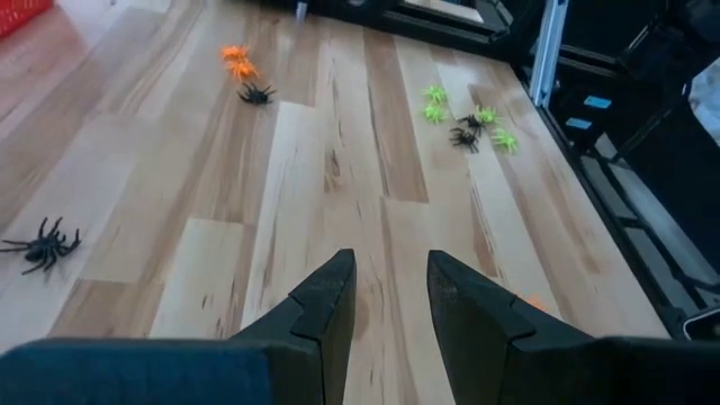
Operator: Suppose someone insists the black spider at <46, 248> is not closer to the camera than the small light green spider at <503, 140>. Are they right or wrong?
Robot: Wrong
Operator: Scanning the image left to right, which of the black spider at <46, 248> or the small light green spider at <503, 140> would the arm reach last?
Robot: The small light green spider
Operator: Going left to right through the image, is the small light green spider at <503, 140> the first of the small light green spider at <503, 140> and the black spider at <46, 248> you would count?
Robot: No
Operator: With y pointing up, when moving the mouse from the black spider at <46, 248> to the small light green spider at <503, 140>, is the vertical offset negative or positive?
Robot: Positive
Operator: Working up from the photo's lower edge, would the black spider at <46, 248> be met later than the small light green spider at <503, 140>?
Robot: No
